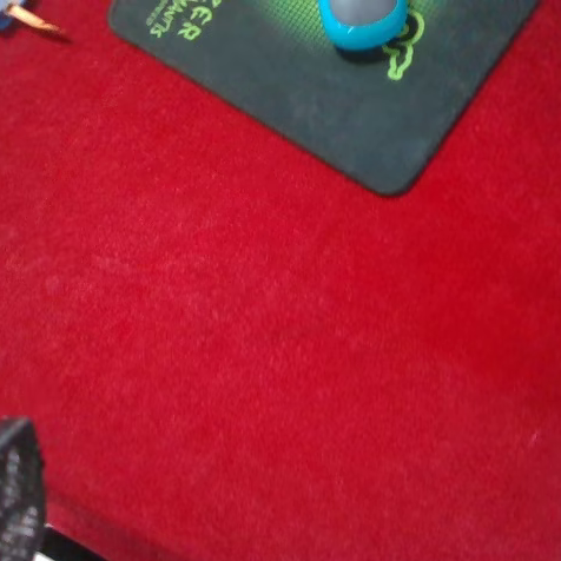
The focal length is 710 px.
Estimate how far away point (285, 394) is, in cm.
43.2
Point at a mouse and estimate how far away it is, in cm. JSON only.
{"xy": [356, 24], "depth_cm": 45.5}
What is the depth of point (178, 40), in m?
0.498
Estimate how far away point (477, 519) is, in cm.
40.2
